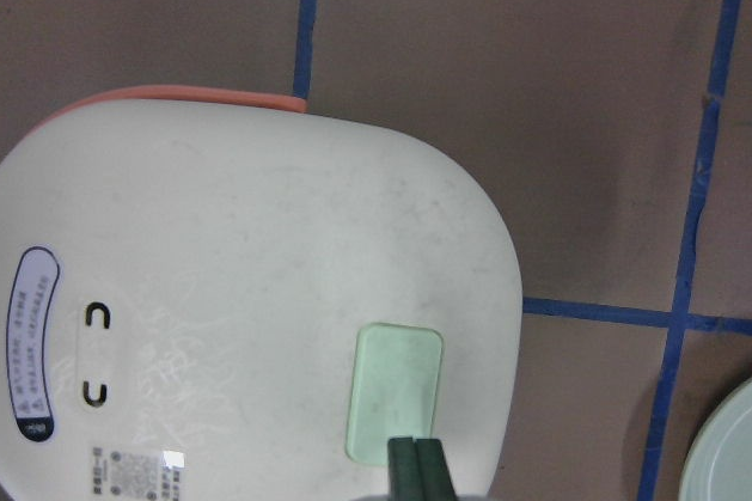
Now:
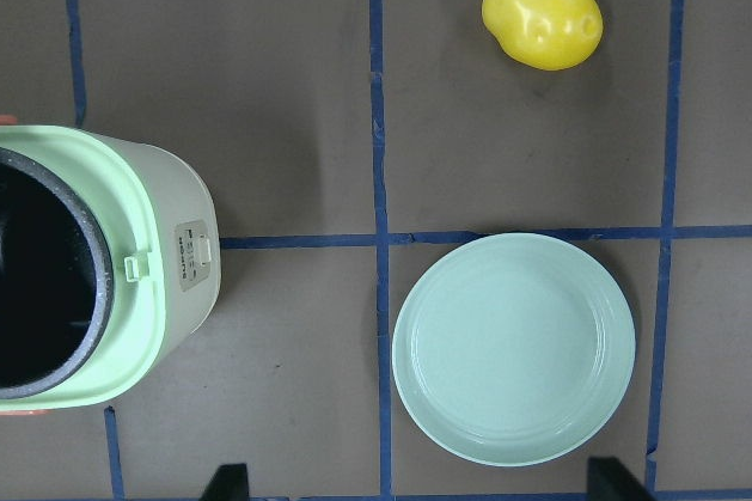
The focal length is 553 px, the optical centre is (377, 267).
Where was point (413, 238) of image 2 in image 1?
[720, 324]
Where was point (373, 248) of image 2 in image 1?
[663, 330]
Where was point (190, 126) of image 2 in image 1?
[444, 138]
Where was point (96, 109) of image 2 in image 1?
[321, 100]
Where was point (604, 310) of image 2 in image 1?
out of view
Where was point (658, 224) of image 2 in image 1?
out of view
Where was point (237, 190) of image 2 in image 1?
hidden
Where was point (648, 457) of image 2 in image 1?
out of view
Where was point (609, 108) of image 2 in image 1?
out of view
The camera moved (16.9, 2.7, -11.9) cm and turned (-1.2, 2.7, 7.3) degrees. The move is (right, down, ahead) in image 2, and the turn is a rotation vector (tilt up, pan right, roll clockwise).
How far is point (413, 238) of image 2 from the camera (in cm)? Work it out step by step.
Same point in image 1: (720, 324)
Lens distortion: small
With the camera's turn undone = (720, 324) rotated by (1.2, -2.7, -7.3) degrees = (688, 270)
Shift in x = 688 - 413 = 275 px
Pixels from centre = 688 - 377 = 311 px
Depth = (focal length * move right - pixels from centre * move ahead) / shift = (553 * 16.9 - 311 * (-11.9)) / 275 = (9345.7 - (-3700.9)) / 275 = 13046.6 / 275 = 47.4 cm
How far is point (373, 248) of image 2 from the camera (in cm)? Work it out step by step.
Same point in image 1: (663, 330)
Lens distortion: small
With the camera's turn undone = (663, 330) rotated by (1.2, -2.7, -7.3) degrees = (635, 283)
Shift in x = 635 - 373 = 262 px
Pixels from centre = 635 - 377 = 258 px
Depth = (focal length * move right - pixels from centre * move ahead) / shift = (553 * 16.9 - 258 * (-11.9)) / 262 = (9345.7 - (-3070.2)) / 262 = 12415.9 / 262 = 47.4 cm
